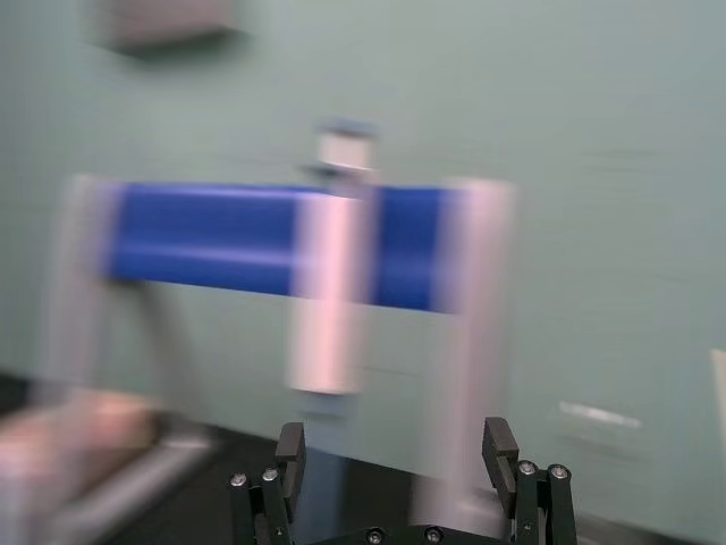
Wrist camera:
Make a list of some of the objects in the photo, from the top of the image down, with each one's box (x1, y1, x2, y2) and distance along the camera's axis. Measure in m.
grey wall box: [109, 0, 235, 51]; 0.709 m
grey metal frame: [24, 177, 213, 545]; 0.318 m
grey metal frame: [412, 178, 516, 535]; 0.225 m

